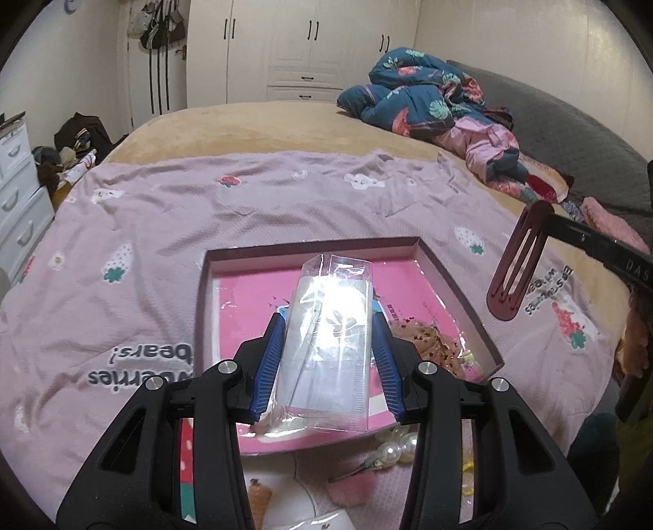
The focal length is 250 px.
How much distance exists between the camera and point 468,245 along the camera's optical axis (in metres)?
0.409

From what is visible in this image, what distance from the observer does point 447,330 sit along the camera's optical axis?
283 mm

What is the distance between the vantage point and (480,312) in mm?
306

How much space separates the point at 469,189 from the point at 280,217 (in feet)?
1.815

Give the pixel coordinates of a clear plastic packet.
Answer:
[326,347]

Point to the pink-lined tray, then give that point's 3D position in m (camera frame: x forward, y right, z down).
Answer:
(244, 256), at (0.299, -0.100, -0.004)

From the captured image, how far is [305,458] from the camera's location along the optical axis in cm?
16.4

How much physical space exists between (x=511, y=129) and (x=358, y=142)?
126.0cm

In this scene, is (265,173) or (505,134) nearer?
(265,173)

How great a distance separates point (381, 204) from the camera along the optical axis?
0.461 meters

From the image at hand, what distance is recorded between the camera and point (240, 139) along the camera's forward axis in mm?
708

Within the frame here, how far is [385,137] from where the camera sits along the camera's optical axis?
0.942m

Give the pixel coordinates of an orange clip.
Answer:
[258,499]

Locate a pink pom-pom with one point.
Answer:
(347, 491)

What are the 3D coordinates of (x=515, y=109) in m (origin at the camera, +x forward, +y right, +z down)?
(1.089, 1.272, -1.013)

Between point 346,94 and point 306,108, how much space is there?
0.793ft

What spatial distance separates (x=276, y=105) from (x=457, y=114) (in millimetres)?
971

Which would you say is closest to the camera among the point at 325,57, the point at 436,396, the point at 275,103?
the point at 436,396

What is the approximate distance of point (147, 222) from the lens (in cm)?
33.5

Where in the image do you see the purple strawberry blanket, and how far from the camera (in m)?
(122, 326), 0.207 m

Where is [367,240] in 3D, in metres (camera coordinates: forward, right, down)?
(0.339, 0.056, -0.026)

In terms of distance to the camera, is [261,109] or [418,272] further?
[261,109]
